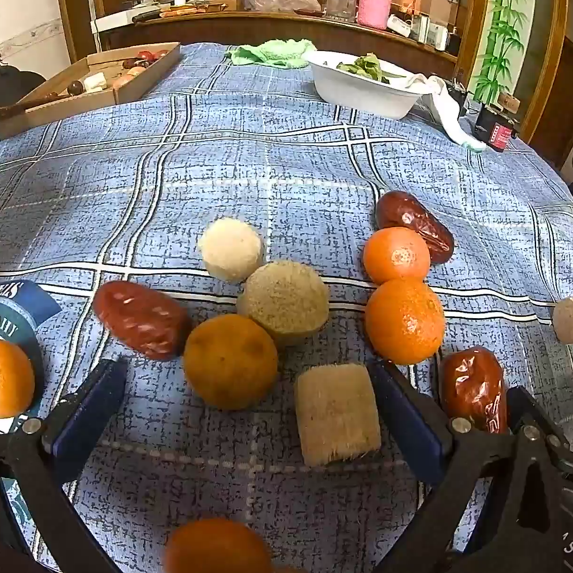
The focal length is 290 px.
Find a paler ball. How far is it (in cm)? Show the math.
Position in the image: (231, 248)
Edge pixels: (206, 269), (254, 228)
Size in the image = √((254 − 206)² + (269 − 228)²) = 63 px
Physical size ≈ 2.9 cm
Depth = focal length × physical size / size in the image = 290 × 2.9 / 63 = 13.3 cm
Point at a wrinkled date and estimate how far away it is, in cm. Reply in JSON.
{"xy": [413, 223], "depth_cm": 13.2}
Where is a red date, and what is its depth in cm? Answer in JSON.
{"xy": [140, 319], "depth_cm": 10.2}
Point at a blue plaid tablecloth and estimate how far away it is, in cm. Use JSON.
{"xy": [247, 162], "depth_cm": 19.0}
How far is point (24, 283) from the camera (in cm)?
13.2
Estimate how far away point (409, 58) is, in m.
0.482
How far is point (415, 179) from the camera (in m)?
0.193
